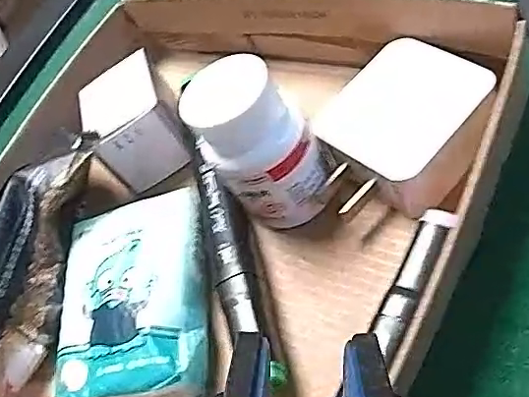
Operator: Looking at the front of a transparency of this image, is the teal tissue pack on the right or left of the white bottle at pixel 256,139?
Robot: Left.
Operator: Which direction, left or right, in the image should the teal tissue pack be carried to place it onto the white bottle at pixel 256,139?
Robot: Right.
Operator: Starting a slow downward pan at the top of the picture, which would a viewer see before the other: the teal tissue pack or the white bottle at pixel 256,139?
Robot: The white bottle.
